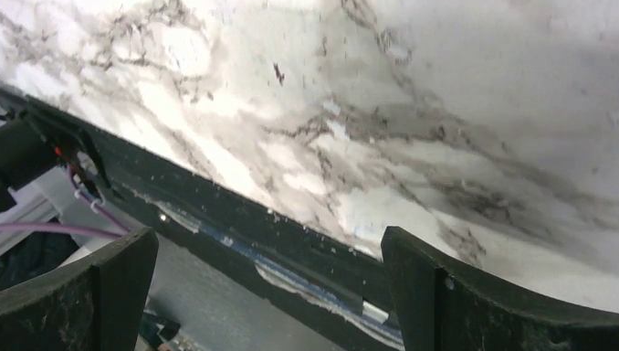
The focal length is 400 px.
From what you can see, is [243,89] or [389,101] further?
[243,89]

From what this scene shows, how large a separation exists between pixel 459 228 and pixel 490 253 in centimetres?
1.5

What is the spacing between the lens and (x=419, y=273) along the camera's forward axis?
11.4cm

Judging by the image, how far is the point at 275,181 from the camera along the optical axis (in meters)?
0.215

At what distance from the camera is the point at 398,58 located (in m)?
0.128

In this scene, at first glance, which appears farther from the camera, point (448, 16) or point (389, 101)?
point (389, 101)

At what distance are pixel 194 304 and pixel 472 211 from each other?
1.487 ft

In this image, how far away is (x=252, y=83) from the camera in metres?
0.176

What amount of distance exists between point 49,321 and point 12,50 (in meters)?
0.359

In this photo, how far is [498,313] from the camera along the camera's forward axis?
74 mm

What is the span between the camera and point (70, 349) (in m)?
0.085

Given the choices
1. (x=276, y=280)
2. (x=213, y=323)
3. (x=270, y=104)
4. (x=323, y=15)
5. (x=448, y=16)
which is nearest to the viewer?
(x=448, y=16)

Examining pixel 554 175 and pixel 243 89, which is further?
pixel 243 89

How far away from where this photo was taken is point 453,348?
9.2cm

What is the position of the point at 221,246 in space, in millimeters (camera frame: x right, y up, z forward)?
(-71, -57, 314)

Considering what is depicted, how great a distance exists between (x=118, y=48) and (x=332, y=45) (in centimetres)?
15.0

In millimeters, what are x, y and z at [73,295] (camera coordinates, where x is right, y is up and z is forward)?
(-54, -27, 86)

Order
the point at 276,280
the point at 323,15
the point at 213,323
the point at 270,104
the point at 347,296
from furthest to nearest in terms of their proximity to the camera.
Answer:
the point at 213,323
the point at 276,280
the point at 347,296
the point at 270,104
the point at 323,15

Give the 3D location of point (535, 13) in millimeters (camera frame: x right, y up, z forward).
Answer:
(55, 39, 100)

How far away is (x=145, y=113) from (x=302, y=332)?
214mm

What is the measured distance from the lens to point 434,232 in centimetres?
16.8

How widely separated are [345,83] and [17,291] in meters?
0.117

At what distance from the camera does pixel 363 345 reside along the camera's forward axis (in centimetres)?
27.2
